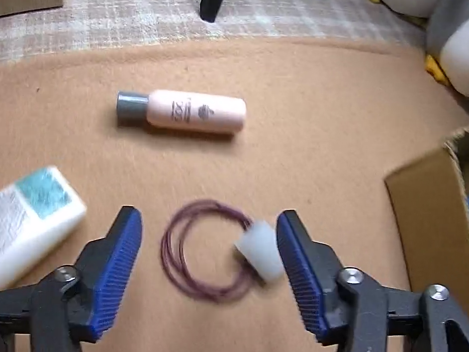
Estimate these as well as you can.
How far off is the peach bottle located at x=180, y=110 from whoever took this picture?
A. 31.7 centimetres
B. 16.8 centimetres
B

The peach bottle located at x=180, y=110: how wide?
A. 4.0 centimetres
B. 2.1 centimetres
B

how long is the peach bottle located at x=180, y=110 actually, not in the image
A. 3.8 centimetres
B. 7.2 centimetres
C. 13.8 centimetres
D. 2.0 centimetres
B

